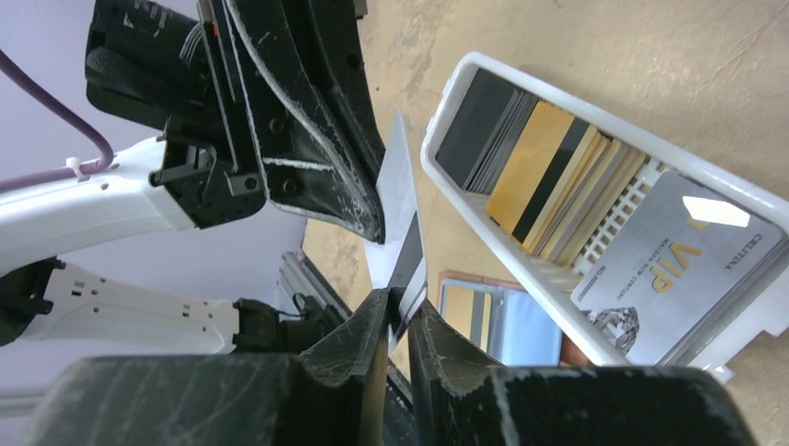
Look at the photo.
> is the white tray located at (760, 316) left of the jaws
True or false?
False.
